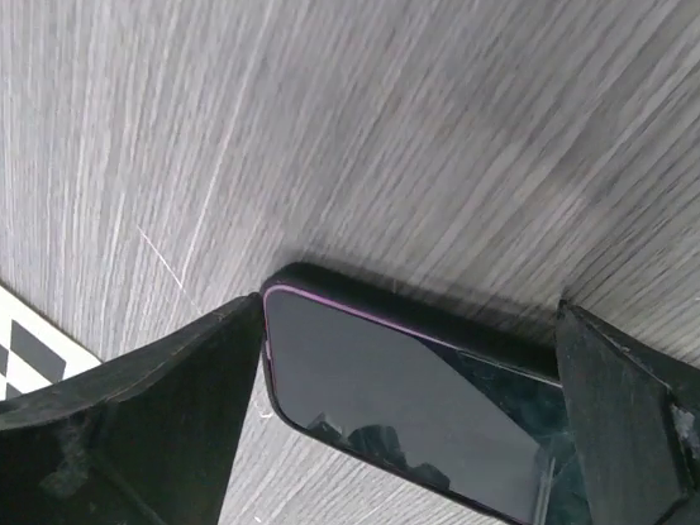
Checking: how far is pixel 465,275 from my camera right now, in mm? ~157 mm
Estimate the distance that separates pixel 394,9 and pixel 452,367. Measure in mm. ~101 mm
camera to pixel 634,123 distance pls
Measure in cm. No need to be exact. ~11 cm
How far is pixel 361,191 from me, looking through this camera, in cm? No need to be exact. ~16 cm
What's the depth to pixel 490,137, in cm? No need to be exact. ~13 cm
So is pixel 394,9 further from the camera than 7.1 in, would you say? no
